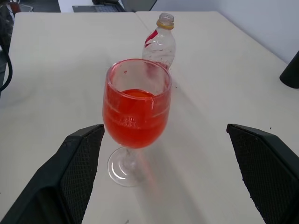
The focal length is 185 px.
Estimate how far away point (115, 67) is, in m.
0.18
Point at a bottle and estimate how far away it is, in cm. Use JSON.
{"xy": [160, 44], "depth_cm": 33.0}
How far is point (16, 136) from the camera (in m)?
0.29
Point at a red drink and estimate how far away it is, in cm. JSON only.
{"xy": [134, 119], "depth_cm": 16.7}
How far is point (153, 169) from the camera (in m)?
0.28
